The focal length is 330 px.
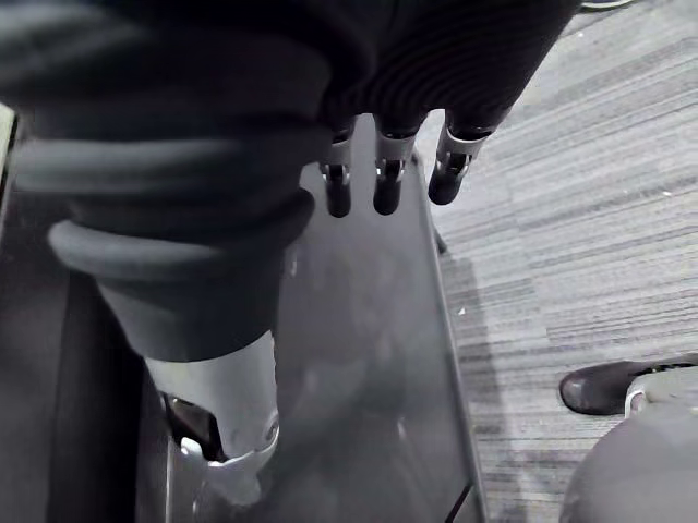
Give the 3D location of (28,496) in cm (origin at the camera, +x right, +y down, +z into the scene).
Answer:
(-7.2, 5.2, 7.4)

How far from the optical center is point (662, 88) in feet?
1.869

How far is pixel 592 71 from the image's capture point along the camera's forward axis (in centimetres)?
63.8

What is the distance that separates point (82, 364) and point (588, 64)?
2.982 feet

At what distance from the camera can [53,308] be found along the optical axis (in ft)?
0.284

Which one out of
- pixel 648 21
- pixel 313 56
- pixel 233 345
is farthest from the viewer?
pixel 648 21

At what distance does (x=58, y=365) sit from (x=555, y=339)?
670 millimetres

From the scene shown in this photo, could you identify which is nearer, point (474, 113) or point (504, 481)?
point (474, 113)

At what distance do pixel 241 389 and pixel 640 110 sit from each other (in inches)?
32.51

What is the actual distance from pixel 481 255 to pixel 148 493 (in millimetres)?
684

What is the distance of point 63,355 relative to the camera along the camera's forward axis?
0.078 meters

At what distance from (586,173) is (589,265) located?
0.175 meters

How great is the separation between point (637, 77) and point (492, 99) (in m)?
0.812

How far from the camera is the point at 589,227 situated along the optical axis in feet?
1.910

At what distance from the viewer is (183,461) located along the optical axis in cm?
9.5

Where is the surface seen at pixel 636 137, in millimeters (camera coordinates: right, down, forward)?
(527, -242, 575)

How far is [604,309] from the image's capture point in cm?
54.4

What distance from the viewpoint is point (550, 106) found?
0.666m

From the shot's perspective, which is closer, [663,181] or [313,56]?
[313,56]

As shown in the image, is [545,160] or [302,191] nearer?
[302,191]

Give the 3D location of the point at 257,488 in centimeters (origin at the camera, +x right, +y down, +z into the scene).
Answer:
(-2.7, 7.1, 10.8)

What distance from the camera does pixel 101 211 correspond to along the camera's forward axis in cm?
4.3

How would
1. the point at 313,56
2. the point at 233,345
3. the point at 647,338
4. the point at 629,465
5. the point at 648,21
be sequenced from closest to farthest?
1. the point at 313,56
2. the point at 233,345
3. the point at 629,465
4. the point at 647,338
5. the point at 648,21
